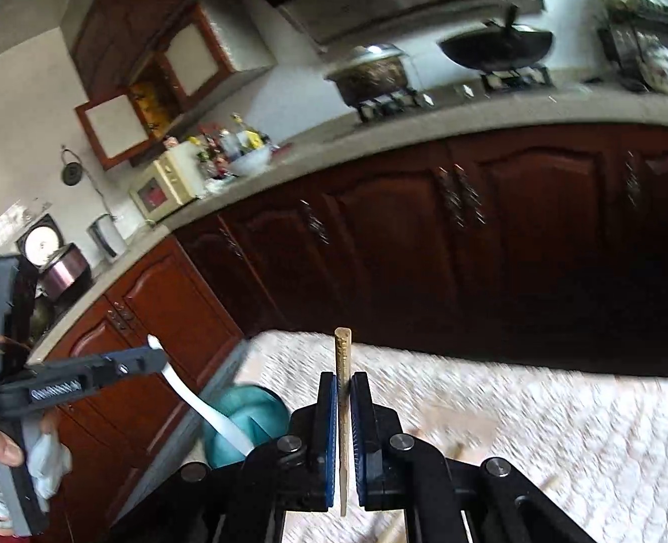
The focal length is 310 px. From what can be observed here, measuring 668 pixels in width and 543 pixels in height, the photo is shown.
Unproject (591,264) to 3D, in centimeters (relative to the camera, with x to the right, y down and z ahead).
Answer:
(63.4, -3.9, 56.6)

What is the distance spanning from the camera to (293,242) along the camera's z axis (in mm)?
991

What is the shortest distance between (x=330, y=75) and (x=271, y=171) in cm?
34.3

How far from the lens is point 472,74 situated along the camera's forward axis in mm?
878

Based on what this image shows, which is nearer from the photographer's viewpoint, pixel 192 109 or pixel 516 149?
pixel 516 149

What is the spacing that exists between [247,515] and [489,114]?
66.9 cm

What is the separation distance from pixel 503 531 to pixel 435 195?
719 millimetres

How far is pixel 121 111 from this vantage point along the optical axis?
116.3cm

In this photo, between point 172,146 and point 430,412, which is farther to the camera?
point 172,146

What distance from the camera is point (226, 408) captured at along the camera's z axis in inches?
13.31

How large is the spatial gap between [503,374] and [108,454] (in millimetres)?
1446

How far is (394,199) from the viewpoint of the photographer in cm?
74.6

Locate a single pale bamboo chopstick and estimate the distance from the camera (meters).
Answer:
(343, 349), 0.118 meters

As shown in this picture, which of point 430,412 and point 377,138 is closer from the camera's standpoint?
point 430,412

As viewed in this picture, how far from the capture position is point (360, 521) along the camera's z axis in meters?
0.268

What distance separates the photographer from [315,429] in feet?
0.273

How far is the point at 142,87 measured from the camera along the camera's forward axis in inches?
48.87

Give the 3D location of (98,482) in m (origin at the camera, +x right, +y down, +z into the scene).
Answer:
(-1.032, 0.866, 0.792)
